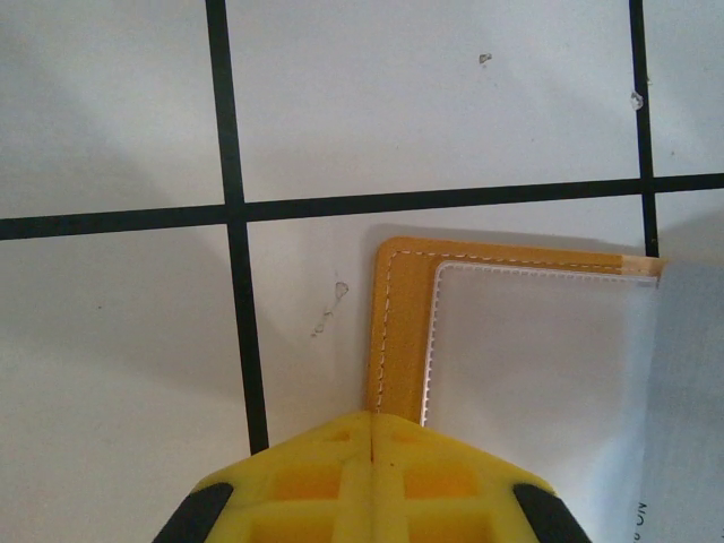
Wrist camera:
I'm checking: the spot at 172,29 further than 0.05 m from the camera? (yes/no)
Yes

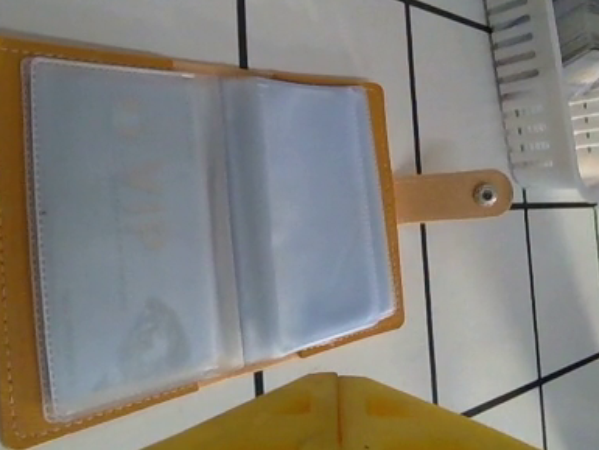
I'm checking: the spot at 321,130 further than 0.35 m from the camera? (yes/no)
No

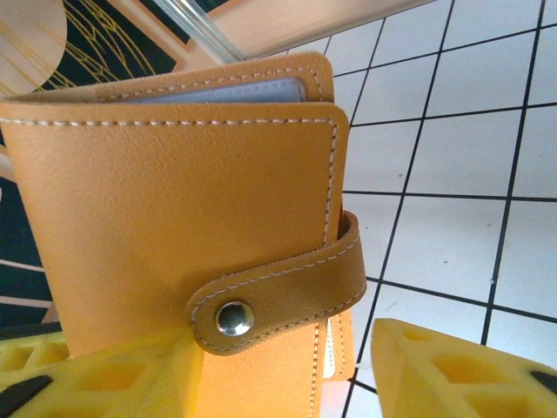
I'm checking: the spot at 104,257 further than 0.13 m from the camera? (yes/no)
No

